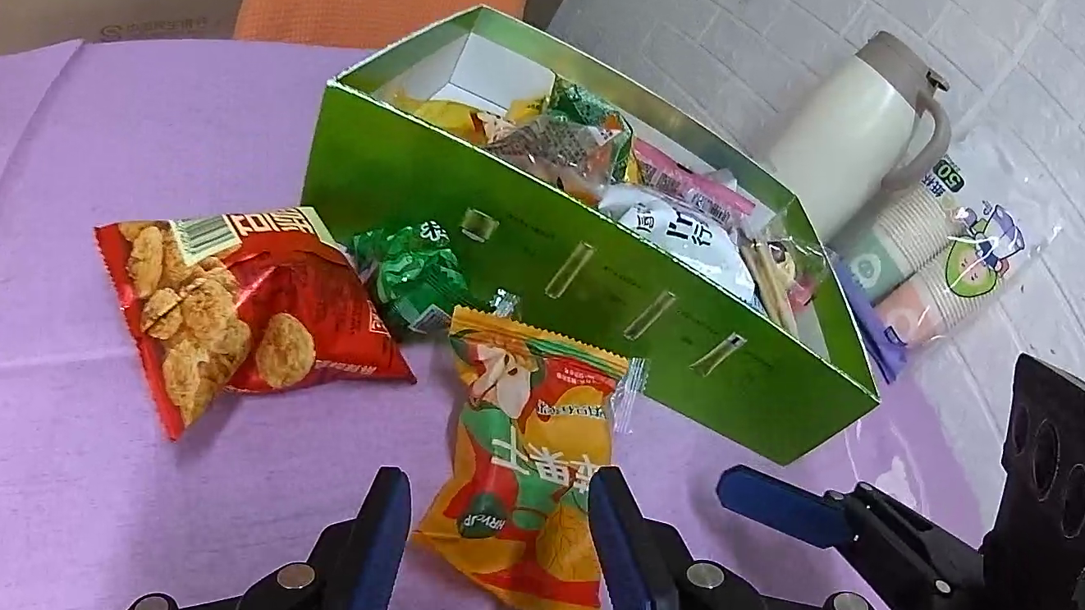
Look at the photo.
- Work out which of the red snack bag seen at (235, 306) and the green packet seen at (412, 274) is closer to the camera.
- The red snack bag.
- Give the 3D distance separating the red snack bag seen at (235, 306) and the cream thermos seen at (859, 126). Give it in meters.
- Roughly 0.534 m.
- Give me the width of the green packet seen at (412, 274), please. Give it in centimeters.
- Roughly 3.1 cm.
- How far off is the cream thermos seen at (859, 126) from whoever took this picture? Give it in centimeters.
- Roughly 37.0 cm.
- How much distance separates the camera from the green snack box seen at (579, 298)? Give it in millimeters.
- Roughly 195 mm.
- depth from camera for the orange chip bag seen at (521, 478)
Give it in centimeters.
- Roughly 14.9 cm.
